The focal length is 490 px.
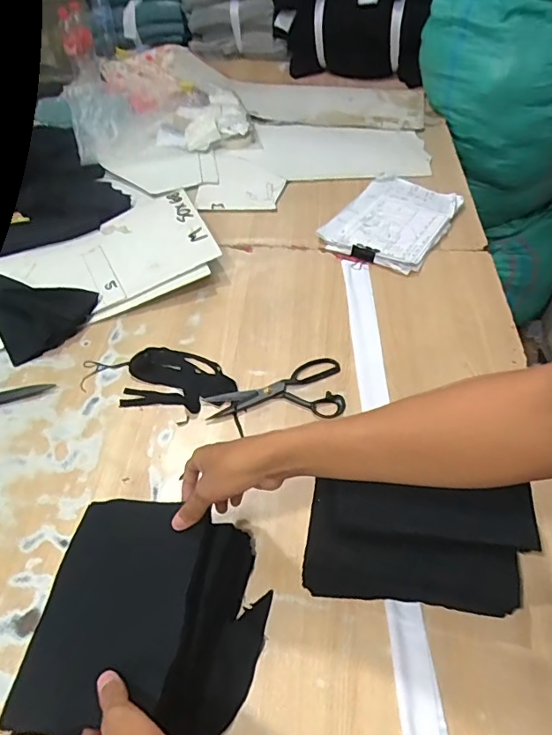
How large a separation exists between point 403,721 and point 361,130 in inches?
53.28

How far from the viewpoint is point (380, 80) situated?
1628 mm

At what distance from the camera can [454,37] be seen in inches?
49.77

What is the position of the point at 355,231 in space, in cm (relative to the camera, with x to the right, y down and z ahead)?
(16.7, -28.4, 102.7)

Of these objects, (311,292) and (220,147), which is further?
(220,147)

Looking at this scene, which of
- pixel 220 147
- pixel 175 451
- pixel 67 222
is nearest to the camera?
pixel 175 451

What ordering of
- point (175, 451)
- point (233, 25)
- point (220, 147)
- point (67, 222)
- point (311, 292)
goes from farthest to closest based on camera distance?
point (233, 25) > point (220, 147) > point (67, 222) > point (311, 292) > point (175, 451)

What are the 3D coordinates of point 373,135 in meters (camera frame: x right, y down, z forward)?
(0.269, -0.642, 1.361)

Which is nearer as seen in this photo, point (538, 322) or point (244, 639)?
point (244, 639)

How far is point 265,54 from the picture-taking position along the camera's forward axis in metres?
1.854

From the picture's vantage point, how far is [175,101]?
139.7 cm

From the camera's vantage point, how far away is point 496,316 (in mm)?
869

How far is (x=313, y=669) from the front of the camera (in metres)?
0.531

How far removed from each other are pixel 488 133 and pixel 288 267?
0.761 m

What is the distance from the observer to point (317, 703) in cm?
51.1

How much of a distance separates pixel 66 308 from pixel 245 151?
2.344 ft

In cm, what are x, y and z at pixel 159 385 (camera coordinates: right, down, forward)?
(-18.6, 2.9, 78.6)

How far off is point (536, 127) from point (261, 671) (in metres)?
1.345

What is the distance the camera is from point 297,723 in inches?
19.64

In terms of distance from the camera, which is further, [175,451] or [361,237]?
[361,237]

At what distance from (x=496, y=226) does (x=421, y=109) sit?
439mm

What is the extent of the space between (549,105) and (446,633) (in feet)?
4.081

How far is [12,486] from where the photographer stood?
0.681 m
